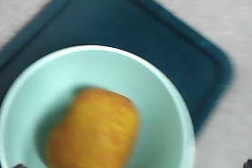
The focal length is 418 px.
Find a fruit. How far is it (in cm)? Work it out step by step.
Location: (94, 138)
Edge pixels: (61, 120), (129, 158)
Size in pixels = √((129 - 61)² + (158 - 120)²) = 78 px
Physical size ≈ 5.3 cm
Depth = focal length · physical size / size in pixels = 418 · 5.3 / 78 = 28.4 cm
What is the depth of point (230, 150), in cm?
34.5
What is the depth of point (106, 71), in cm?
30.8
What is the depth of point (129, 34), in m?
0.37
